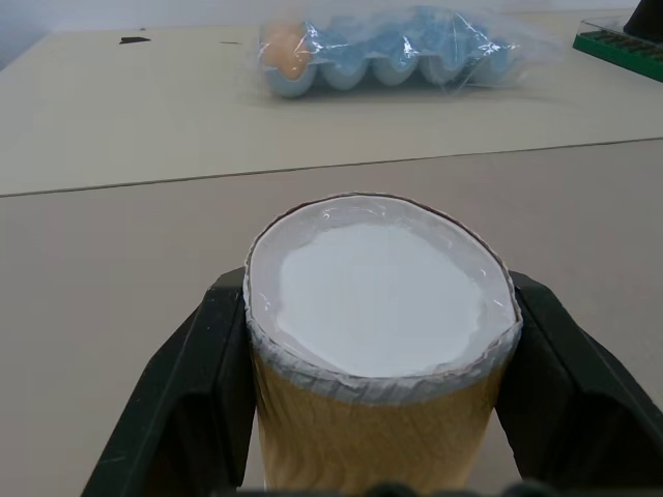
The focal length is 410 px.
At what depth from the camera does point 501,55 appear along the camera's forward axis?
1.149 ft

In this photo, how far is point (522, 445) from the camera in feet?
0.235

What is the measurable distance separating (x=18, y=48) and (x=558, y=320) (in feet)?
2.241

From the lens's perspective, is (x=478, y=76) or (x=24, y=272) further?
(x=478, y=76)

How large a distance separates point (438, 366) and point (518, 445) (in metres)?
0.026

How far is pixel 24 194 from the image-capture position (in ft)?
0.820

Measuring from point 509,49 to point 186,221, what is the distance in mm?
307

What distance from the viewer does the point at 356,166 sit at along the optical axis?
0.891 ft

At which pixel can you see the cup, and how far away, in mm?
(378,342), 68 mm

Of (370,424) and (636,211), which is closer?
(370,424)

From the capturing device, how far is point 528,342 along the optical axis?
0.070 metres

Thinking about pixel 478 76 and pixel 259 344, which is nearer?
pixel 259 344

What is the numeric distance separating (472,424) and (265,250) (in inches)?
2.02

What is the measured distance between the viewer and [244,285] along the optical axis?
0.079 meters

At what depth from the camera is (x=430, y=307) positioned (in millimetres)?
75

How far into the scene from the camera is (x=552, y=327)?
69 mm

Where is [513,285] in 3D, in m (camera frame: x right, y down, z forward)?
(0.035, 0.007, 0.078)

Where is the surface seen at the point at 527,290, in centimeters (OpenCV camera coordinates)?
(3.9, 0.9, 7.9)
